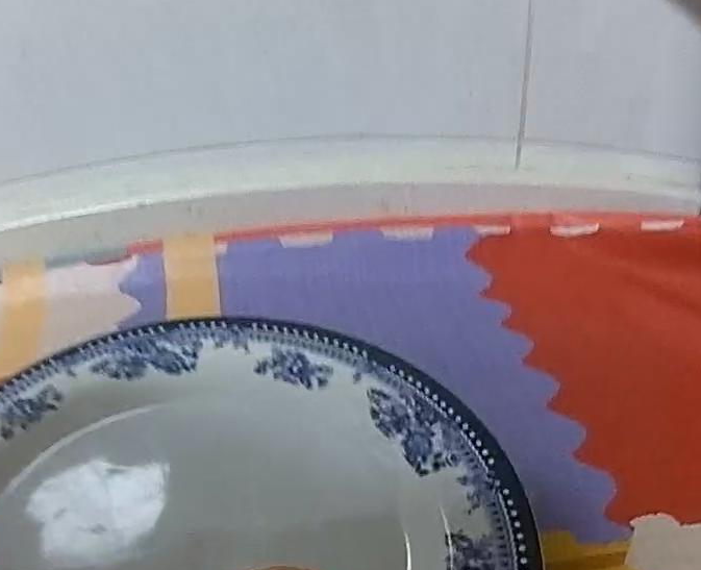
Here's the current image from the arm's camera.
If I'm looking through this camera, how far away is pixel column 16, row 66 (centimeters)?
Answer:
27.2
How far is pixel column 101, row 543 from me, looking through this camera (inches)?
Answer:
7.0
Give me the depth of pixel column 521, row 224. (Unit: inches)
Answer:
13.6
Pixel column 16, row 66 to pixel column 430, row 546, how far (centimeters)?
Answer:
27.9
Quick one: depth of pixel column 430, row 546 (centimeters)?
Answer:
17.6
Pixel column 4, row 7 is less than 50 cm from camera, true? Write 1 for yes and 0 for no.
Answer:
1
